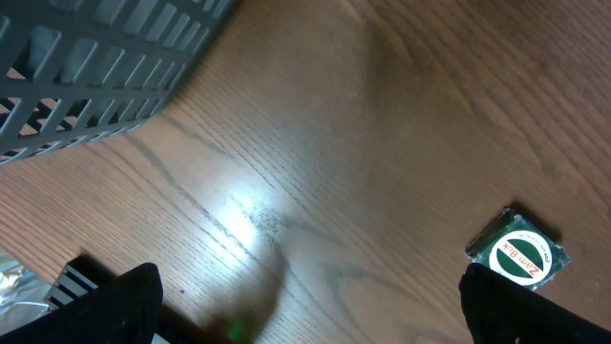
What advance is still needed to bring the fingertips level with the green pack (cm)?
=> 15.9 centimetres
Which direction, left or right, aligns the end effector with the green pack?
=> right
